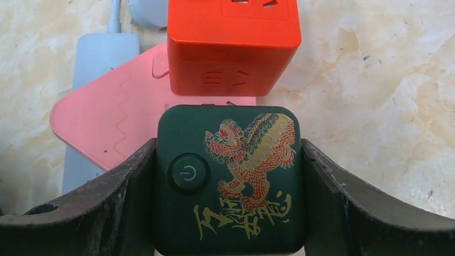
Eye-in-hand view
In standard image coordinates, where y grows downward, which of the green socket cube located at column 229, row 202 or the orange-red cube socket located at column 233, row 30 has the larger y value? The green socket cube.
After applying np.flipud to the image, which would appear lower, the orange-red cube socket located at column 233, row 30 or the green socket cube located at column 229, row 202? The orange-red cube socket.
